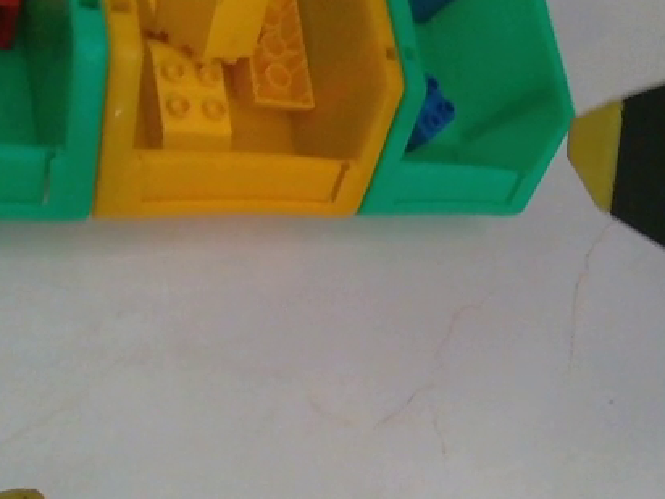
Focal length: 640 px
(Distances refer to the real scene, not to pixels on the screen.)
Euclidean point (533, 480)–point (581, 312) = 0.125 metres
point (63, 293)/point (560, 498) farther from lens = point (560, 498)
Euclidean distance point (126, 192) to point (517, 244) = 0.261 metres
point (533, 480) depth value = 0.364 metres
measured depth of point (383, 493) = 0.309 metres
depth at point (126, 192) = 0.239 metres
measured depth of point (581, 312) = 0.429 metres
